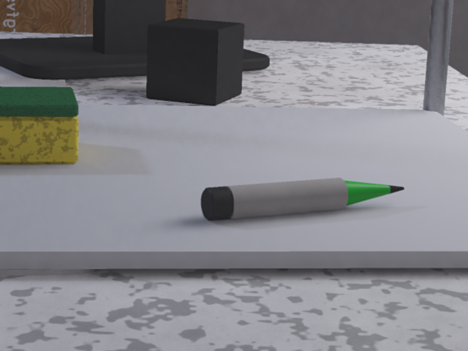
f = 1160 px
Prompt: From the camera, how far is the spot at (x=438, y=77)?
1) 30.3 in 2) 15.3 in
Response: 1) 30.3 in

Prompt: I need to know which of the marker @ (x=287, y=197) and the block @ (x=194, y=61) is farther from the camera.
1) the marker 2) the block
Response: 2) the block

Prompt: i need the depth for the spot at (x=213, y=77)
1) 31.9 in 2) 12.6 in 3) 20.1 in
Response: 1) 31.9 in

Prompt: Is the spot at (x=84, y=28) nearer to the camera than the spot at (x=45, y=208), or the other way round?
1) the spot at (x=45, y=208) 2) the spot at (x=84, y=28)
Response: 1) the spot at (x=45, y=208)

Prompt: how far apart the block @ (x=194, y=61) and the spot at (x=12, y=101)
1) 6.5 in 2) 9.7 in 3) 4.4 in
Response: 2) 9.7 in

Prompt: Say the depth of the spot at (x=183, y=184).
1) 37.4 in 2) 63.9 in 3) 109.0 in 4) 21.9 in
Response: 4) 21.9 in

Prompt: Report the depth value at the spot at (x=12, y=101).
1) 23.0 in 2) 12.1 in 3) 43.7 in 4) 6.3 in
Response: 1) 23.0 in

